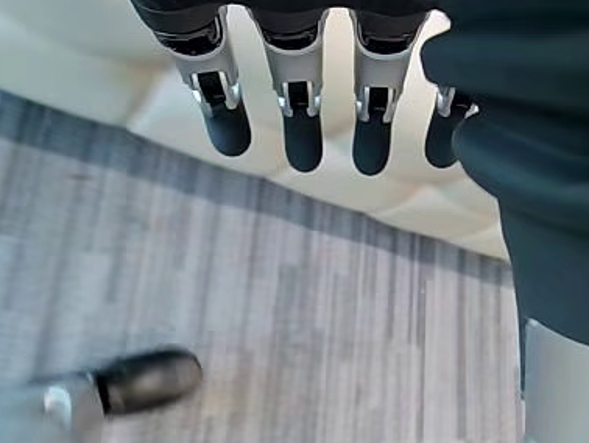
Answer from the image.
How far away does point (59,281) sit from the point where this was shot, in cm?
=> 58 cm.
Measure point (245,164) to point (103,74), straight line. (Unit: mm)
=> That's roughly 216 mm.
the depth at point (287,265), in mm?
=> Point (287,265) sits about 739 mm away.
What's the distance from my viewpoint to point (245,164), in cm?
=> I'd say 64 cm.
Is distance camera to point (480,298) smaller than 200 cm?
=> yes
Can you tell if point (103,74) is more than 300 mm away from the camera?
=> yes
